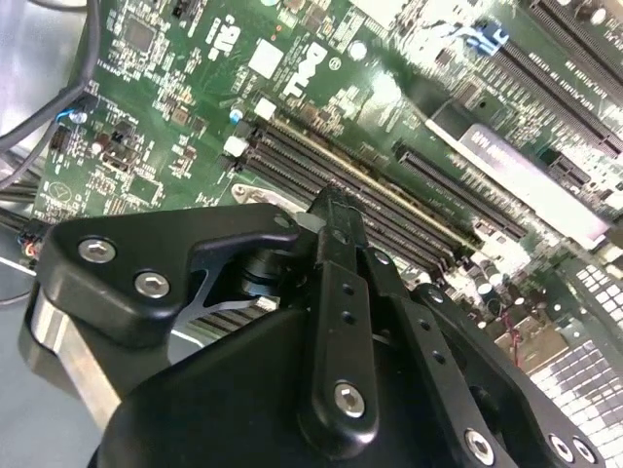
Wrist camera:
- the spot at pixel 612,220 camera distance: 21.7 cm.
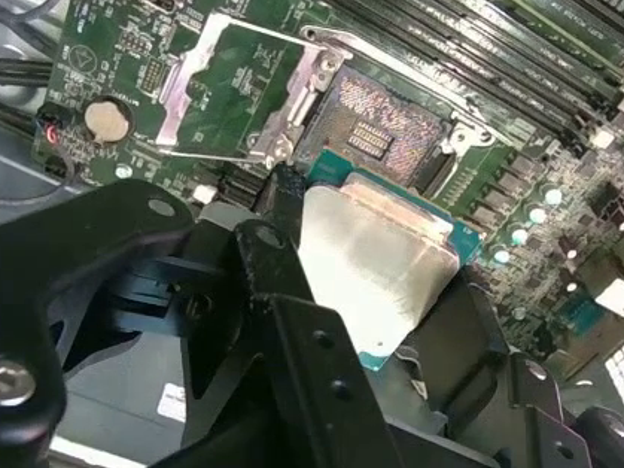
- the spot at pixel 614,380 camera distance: 29.2 cm.
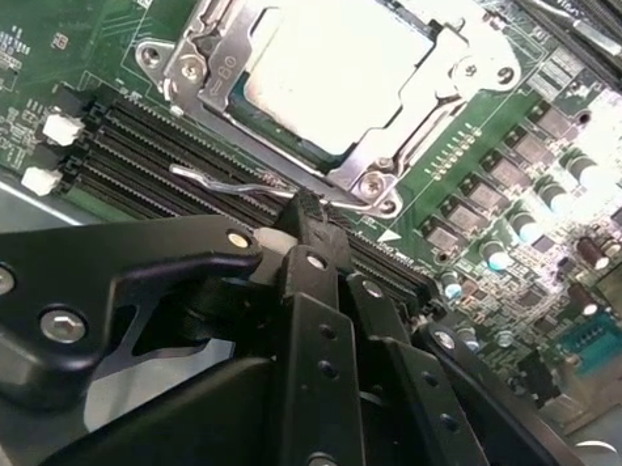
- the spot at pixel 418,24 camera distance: 15.2 cm.
